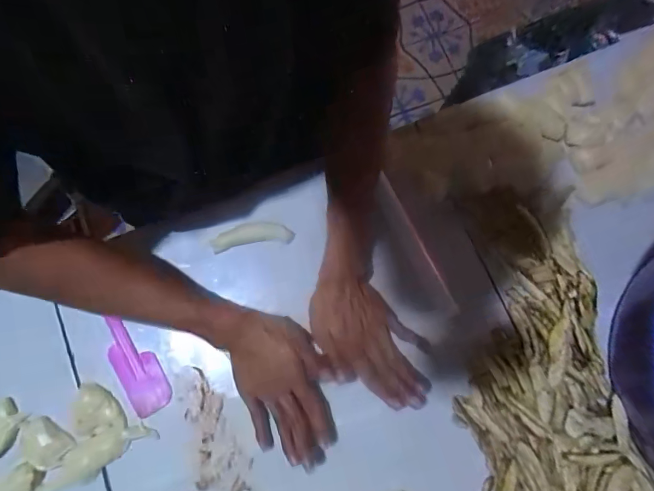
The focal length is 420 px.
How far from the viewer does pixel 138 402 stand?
1.569 ft

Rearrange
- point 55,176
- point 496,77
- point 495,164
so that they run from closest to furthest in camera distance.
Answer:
point 55,176 < point 495,164 < point 496,77

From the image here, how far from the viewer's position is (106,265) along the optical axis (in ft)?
1.514

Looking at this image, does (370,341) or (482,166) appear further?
(482,166)

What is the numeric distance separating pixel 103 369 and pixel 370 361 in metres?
0.303

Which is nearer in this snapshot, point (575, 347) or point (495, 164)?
point (575, 347)

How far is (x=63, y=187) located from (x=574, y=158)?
2.006ft

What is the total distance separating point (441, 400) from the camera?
1.580 ft

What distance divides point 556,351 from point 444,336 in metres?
0.122

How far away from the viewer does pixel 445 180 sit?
542 mm

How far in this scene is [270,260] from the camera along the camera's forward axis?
51.3 centimetres

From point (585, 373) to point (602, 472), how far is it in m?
0.098

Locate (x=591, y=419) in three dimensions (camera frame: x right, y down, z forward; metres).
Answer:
(0.289, 0.190, 0.462)

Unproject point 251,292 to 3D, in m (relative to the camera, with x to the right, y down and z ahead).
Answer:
(-0.090, 0.056, 0.502)

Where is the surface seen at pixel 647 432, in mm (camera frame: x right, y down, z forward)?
(339, 197, 446)

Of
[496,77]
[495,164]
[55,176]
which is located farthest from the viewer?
[496,77]

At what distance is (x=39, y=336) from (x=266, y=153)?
19.82 inches

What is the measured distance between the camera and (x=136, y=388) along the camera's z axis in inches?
18.98

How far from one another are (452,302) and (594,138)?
279 millimetres

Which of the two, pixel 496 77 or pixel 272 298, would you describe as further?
pixel 496 77

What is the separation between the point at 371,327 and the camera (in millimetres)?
479

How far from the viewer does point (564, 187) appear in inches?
21.40

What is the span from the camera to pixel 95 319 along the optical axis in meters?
0.493
